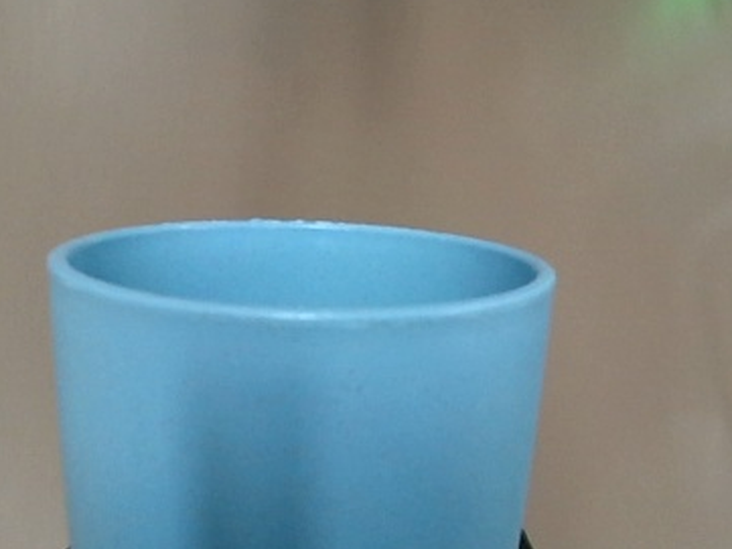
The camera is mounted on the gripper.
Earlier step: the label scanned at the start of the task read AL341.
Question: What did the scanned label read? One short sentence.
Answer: The scanned label read AL341.

Question: The cup at (299, 452) — depth (cm)?
Answer: Roughly 9.2 cm

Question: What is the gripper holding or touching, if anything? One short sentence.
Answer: A blue cup is right in front of the camera, but the view doesn't show clearly whether the gripper is touching it.

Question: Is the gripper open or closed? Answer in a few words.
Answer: Can't tell; it's barely visible.

Question: Quick one: depth of pixel (562, 43) (cm)?
Answer: Roughly 77.5 cm

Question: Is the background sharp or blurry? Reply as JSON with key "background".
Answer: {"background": "blurry"}

